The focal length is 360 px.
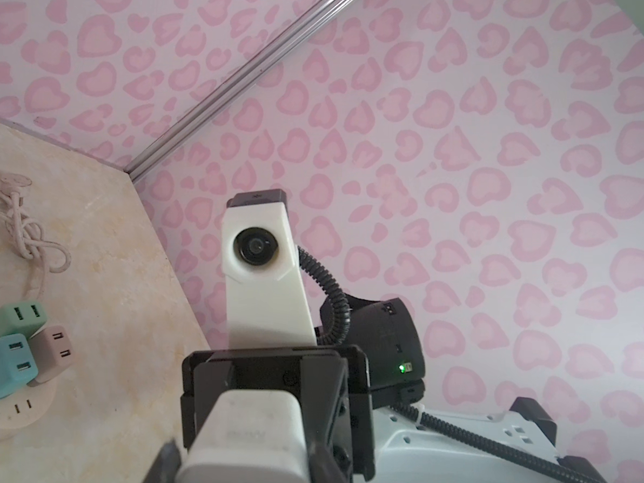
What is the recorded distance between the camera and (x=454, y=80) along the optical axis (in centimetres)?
78.6

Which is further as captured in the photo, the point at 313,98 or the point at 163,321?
the point at 313,98

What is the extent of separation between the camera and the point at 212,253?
32.11 inches

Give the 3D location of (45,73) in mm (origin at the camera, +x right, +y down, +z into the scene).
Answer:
(-437, -252, 503)

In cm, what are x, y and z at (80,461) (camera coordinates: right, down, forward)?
(-26.1, 22.4, 33.6)

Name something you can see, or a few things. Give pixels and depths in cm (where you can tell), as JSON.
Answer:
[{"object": "knotted pink cord", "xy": [24, 227]}, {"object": "plug", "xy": [253, 474], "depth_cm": 7.7}]

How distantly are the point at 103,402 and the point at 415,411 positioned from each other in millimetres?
365

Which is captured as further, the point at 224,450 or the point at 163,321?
the point at 163,321

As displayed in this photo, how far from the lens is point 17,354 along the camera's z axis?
0.848 feet

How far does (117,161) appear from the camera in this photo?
2.569 feet

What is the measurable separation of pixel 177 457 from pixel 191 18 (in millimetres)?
702

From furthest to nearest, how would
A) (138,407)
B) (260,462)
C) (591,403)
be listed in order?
(591,403) > (138,407) > (260,462)

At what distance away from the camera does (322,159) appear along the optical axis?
2.629ft

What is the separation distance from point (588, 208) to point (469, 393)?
1.200 feet

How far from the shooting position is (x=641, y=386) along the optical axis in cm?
72.4

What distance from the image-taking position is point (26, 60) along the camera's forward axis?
469 millimetres

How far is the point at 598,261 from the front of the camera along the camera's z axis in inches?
29.32

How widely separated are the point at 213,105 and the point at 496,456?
76.4cm
